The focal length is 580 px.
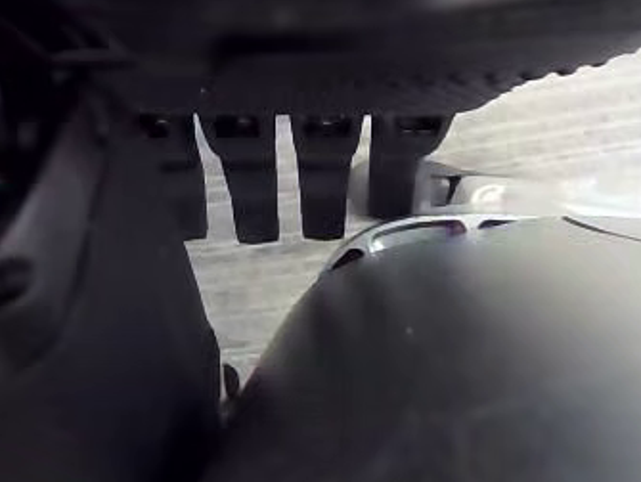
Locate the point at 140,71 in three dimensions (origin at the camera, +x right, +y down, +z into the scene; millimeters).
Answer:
(-20, -19, 62)

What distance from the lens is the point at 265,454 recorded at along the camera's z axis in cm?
7.6

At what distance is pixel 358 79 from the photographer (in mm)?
70

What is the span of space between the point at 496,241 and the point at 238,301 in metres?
0.594

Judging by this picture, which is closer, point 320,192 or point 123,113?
point 123,113

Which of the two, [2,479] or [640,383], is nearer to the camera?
[2,479]

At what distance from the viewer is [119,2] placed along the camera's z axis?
5.3cm

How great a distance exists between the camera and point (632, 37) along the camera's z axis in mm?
69

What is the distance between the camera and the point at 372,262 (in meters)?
0.108

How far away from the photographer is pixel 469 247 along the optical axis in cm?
11.1

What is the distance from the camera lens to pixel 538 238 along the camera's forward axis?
107 millimetres

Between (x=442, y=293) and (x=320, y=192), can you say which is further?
(x=320, y=192)

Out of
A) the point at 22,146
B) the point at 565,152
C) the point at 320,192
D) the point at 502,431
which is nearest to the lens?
the point at 22,146

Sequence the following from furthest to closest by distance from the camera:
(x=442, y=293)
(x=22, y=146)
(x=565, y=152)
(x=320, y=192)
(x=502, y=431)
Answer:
(x=565, y=152)
(x=320, y=192)
(x=442, y=293)
(x=502, y=431)
(x=22, y=146)

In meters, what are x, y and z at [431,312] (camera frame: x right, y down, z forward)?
(0.018, 0.011, 0.093)

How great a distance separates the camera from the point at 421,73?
0.069 m

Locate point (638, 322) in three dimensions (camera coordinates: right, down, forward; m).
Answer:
(0.044, 0.011, 0.082)

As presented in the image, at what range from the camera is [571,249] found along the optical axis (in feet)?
0.325

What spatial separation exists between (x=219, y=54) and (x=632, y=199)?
0.609 metres

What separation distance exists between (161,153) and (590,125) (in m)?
0.574

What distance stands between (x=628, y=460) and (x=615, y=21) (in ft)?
0.161

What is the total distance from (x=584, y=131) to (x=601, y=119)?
2.0 cm

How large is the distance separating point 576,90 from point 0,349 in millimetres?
617
